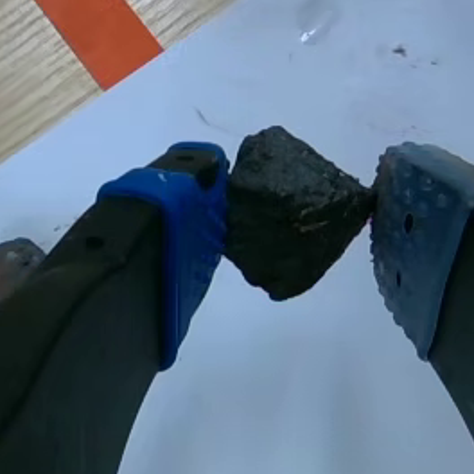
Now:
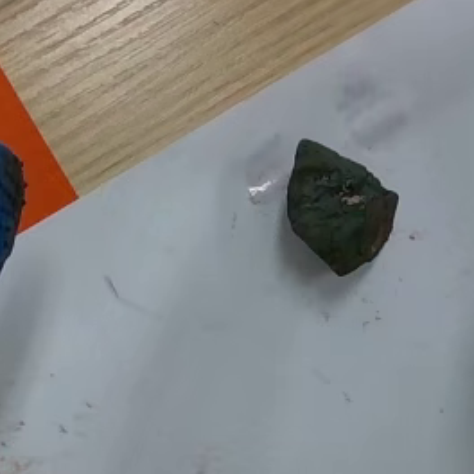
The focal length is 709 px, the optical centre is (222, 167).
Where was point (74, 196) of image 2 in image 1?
[160, 49]
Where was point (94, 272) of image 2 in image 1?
[184, 106]
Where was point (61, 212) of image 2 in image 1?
[151, 63]
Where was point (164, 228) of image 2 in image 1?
[235, 70]
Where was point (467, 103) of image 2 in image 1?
out of view
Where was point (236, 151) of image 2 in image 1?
[285, 7]
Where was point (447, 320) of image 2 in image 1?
[470, 126]
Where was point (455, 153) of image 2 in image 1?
out of view
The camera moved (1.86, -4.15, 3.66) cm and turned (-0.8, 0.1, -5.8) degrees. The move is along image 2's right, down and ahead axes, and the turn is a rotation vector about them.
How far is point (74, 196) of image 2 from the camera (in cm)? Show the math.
Match in image 1: (160, 49)
Lens distortion: small
Corrected for the turn = (160, 49) rotated by (0.8, -0.1, 5.8) degrees = (171, 33)
Shift in y = 33 - 196 = -163 px
Pixels from centre = 33 - 167 = -134 px
Depth = (focal length · move down - pixels from centre · move ahead) / shift = (709 · (-4.15) - (-134) · 3.66) / (-163) = (-2942.35 - (-490.44)) / (-163) = -2451.91 / (-163) = 15.0 cm
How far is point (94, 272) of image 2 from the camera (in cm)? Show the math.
Match in image 1: (184, 106)
Lens distortion: small
Corrected for the turn = (184, 106) rotated by (0.8, -0.1, 5.8) degrees = (190, 92)
Shift in y = 92 - 272 = -180 px
Pixels from centre = 92 - 167 = -75 px
Depth = (focal length · move down - pixels from centre · move ahead) / shift = (709 · (-4.15) - (-75) · 3.66) / (-180) = (-2942.35 - (-274.5)) / (-180) = -2667.85 / (-180) = 14.8 cm
